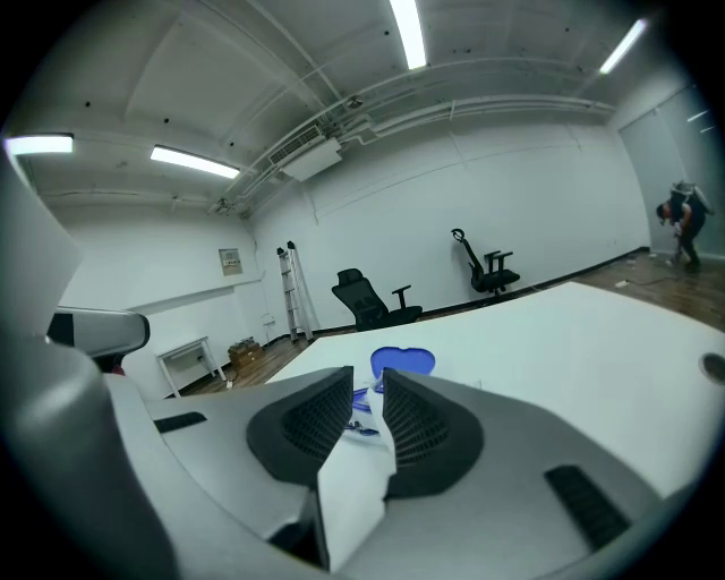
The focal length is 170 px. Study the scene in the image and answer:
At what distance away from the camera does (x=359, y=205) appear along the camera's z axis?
2.618 metres

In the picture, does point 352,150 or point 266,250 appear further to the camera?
point 266,250

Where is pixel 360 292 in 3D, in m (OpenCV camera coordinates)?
(-0.034, 0.058, 1.952)

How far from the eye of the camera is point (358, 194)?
102.03 inches

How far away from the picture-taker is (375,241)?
2633 millimetres

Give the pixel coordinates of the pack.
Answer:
(365, 401)

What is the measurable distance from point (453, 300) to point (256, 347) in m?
3.574

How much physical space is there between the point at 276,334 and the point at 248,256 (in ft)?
6.177

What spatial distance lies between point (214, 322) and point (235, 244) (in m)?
1.666

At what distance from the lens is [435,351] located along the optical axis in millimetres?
326

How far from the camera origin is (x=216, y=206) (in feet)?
8.437

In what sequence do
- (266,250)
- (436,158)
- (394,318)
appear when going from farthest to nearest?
1. (266,250)
2. (436,158)
3. (394,318)

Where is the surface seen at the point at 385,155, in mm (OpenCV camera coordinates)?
(350, -2107, 2329)

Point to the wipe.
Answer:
[352,476]

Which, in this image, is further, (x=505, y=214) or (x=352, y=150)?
(x=352, y=150)

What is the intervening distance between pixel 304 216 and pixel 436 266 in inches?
98.31

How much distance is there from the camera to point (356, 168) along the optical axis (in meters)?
2.524

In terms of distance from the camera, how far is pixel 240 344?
271.6cm

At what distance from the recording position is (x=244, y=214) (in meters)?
3.286
